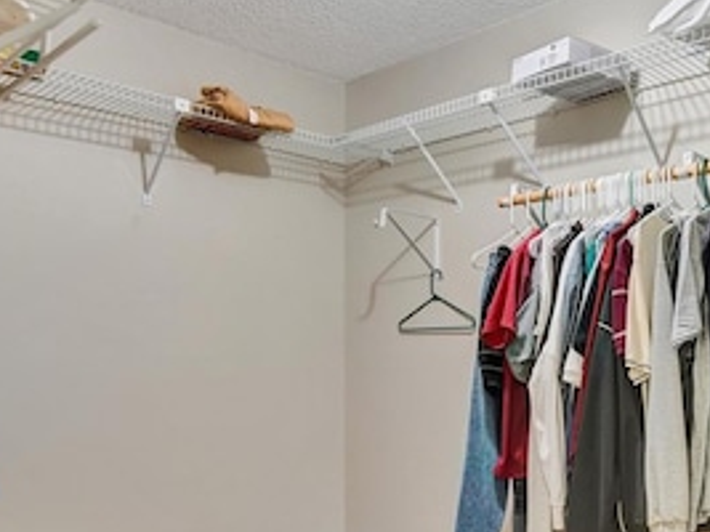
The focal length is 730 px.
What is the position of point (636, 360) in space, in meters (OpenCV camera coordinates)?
(0.66, 0.22, 1.63)

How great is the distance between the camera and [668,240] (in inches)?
66.2

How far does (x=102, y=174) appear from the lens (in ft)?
8.84

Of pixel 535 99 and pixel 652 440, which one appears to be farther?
pixel 535 99

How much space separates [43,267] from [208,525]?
1096 mm

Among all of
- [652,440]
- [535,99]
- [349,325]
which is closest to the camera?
[652,440]

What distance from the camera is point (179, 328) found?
9.22 feet

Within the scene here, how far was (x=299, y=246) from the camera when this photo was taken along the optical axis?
315 cm

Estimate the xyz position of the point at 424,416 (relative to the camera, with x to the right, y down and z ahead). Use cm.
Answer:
(28, 60, 285)

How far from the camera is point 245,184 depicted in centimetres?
302

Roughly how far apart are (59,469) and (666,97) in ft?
7.43

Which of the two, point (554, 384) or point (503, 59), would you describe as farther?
point (503, 59)

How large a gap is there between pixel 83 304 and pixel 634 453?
73.2 inches

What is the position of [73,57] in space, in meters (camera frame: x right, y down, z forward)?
(-0.90, -0.67, 2.66)

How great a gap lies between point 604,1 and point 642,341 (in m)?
1.26

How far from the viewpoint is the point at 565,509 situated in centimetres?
171

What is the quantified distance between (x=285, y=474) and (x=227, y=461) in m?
0.27

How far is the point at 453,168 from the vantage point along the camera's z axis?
2.84m

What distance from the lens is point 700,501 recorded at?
1556 mm

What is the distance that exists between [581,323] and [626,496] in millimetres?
435

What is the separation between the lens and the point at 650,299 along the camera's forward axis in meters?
1.66

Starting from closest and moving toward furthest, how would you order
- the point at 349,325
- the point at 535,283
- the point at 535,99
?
the point at 535,283 < the point at 535,99 < the point at 349,325
